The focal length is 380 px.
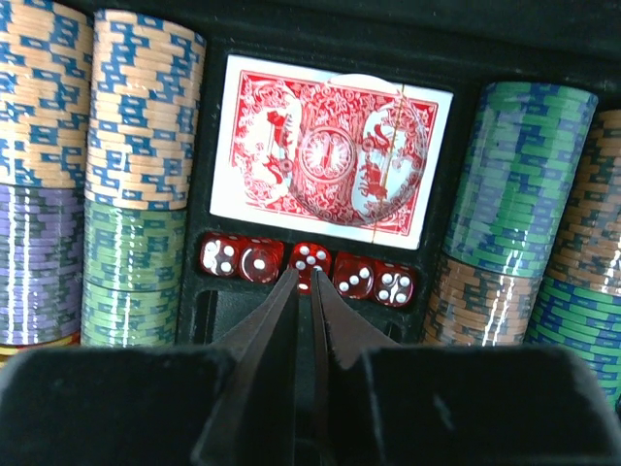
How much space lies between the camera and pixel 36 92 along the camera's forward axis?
0.454 feet

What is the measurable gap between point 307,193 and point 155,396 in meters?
0.130

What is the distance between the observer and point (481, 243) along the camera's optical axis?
0.469ft

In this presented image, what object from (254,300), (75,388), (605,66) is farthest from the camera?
(254,300)

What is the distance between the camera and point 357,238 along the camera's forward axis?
16.3cm

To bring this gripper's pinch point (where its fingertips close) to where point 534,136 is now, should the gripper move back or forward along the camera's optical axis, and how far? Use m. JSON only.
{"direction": "back", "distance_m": 0.019}

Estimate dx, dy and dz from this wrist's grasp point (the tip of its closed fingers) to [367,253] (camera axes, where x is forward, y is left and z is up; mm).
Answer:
(20, -28, 9)

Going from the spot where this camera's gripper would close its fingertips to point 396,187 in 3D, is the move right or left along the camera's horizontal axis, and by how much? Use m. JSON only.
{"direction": "right", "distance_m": 0.037}

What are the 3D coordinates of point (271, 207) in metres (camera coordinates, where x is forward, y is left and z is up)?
(0.161, 0.016, 0.011)

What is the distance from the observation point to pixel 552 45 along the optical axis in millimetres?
123

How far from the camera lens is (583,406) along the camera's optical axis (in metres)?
0.031

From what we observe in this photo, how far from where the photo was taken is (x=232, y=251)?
0.546 ft

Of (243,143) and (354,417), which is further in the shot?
(243,143)

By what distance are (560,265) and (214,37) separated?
16.5 centimetres

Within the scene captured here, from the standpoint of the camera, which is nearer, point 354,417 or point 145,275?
point 354,417

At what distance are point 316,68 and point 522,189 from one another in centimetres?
8.9

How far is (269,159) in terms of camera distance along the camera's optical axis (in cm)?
15.7

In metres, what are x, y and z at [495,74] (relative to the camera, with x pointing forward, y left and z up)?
(0.135, -0.067, 0.057)

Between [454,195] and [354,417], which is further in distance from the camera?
[454,195]

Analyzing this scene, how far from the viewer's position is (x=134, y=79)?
132mm

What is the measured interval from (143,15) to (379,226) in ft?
0.383

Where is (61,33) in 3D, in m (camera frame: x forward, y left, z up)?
(0.137, 0.090, 0.073)

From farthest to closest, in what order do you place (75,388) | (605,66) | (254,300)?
(254,300)
(605,66)
(75,388)

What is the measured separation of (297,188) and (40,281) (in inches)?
4.46

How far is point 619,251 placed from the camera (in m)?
0.139

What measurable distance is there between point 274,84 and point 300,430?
0.163 m

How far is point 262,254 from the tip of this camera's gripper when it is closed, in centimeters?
2.7
